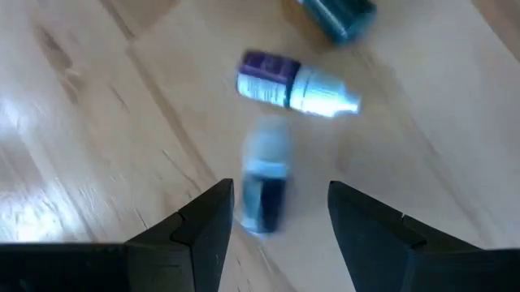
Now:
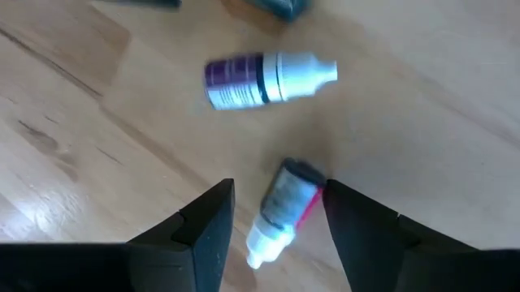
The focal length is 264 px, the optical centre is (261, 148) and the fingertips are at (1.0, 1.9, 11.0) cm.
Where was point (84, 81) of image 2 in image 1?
[123, 17]
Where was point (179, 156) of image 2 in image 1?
[185, 122]
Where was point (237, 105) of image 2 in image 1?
[259, 97]
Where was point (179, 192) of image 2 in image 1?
[175, 159]
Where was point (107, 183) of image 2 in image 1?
[104, 119]
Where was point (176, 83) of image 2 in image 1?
[211, 58]
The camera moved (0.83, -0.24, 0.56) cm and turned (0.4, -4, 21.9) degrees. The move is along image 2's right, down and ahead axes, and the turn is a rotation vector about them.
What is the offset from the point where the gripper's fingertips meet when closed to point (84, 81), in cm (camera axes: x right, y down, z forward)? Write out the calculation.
Same point in image 1: (123, 17)
Lens distortion: small
With the camera's turn undone = (123, 17) rotated by (-0.4, 4, -21.9) degrees = (109, 79)
Disparity in x = 109 - 84 = 25 px
Pixels from centre = 109 - 261 = -152 px
Depth = (focal length × move right - pixels from centre × move ahead) / disparity = (264 × 0.83 - (-152) × 0.56) / 25 = (219.12 - (-85.12)) / 25 = 304.24 / 25 = 12.2 cm
Right of the camera = (x - centre x) × depth / focal length = (84 - 261) × 12.2 / 264 = -8.2 cm
Down from the camera = (y - centre y) × depth / focal length = (81 - 148) × 12.2 / 264 = -3.1 cm
Offset = (right, down, depth) - fingertips = (-8.2, -3.1, 12.2) - (1.0, 1.9, 11.0) = (-9.2, -5.0, 1.2) cm
Would closing now pinch that exact spot? no
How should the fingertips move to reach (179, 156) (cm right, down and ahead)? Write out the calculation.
Same point in image 1: (185, 122)
Lens distortion: small
With the camera's turn undone = (185, 122) rotated by (-0.4, 4, -21.9) degrees = (200, 150)
Disparity in x = 200 - 179 = 21 px
Pixels from centre = 200 - 261 = -61 px
Depth = (focal length × move right - pixels from centre × move ahead) / disparity = (264 × 0.83 - (-61) × 0.56) / 21 = (219.12 - (-34.16)) / 21 = 253.28 / 21 = 12.1 cm
Right of the camera = (x - centre x) × depth / focal length = (179 - 261) × 12.1 / 264 = -3.8 cm
Down from the camera = (y - centre y) × depth / focal length = (156 - 148) × 12.1 / 264 = 0.4 cm
Offset = (right, down, depth) - fingertips = (-3.8, 0.4, 12.1) - (1.0, 1.9, 11.0) = (-4.8, -1.5, 1.1) cm
Would closing now pinch that exact spot? maybe
